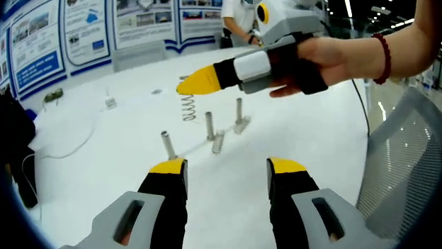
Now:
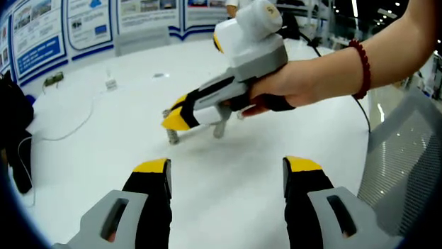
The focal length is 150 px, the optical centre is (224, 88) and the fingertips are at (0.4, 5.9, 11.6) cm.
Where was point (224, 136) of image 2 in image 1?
[223, 151]
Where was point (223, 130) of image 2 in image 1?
[221, 145]
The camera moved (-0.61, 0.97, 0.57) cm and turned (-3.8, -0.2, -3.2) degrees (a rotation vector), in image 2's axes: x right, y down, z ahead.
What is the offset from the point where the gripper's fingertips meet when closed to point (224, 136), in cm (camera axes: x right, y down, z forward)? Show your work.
Same point in image 1: (223, 151)
Lens distortion: small
With the camera's turn undone = (223, 151) rotated by (3.8, 0.2, 3.2) degrees = (220, 139)
Disparity in x = 220 - 224 = -4 px, too small to triangulate
Depth ~ 24.6 cm
Right of the camera ~ 0.1 cm
Down from the camera ~ 8.1 cm
Offset = (right, down, depth) - fingertips = (0.1, 8.1, 24.6) - (0.4, 5.9, 11.6) = (-0.3, 2.2, 13.0) cm
Between the fingers? no
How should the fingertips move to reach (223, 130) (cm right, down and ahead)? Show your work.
Same point in image 1: (221, 145)
Lens distortion: small
With the camera's turn undone = (221, 145) rotated by (3.8, 0.2, 3.2) degrees = (219, 134)
Disparity in x = 219 - 223 = -4 px, too small to triangulate
Depth ~ 25.7 cm
Right of the camera = (x - centre x) * depth / focal length = (223 - 224) * 25.7 / 150 = -0.2 cm
Down from the camera = (y - centre y) * depth / focal length = (130 - 88) * 25.7 / 150 = 7.2 cm
Offset = (right, down, depth) - fingertips = (-0.2, 7.2, 25.7) - (0.4, 5.9, 11.6) = (-0.6, 1.3, 14.1) cm
Between the fingers? no
